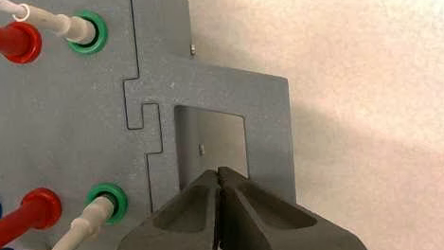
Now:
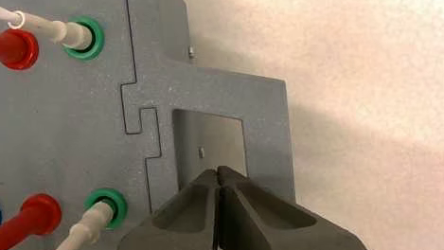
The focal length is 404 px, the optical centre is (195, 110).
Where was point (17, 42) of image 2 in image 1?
[21, 35]
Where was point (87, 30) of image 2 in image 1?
[91, 25]
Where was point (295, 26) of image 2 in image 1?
[297, 25]
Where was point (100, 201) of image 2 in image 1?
[101, 196]
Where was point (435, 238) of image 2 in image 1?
[434, 237]
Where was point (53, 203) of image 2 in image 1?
[54, 197]
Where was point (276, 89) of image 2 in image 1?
[278, 87]
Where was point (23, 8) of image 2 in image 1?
[27, 1]
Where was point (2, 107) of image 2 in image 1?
[4, 100]
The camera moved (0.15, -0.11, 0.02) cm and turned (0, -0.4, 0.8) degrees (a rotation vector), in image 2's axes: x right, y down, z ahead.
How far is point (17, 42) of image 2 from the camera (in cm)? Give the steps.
Same point in image 1: (21, 35)
Lens distortion: small
With the camera's turn undone = (21, 35) rotated by (0, 0.4, -0.8) degrees = (23, 38)
Parallax in x = 23 - 17 = 6 px, too small to triangulate
Depth ~ 10.9 cm
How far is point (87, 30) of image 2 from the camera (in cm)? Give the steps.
Same point in image 1: (91, 25)
Lens distortion: small
With the camera's turn undone = (91, 25) rotated by (0, 0.4, -0.8) degrees = (93, 27)
Parallax in x = 93 - 87 = 6 px, too small to triangulate
Depth ~ 11.0 cm
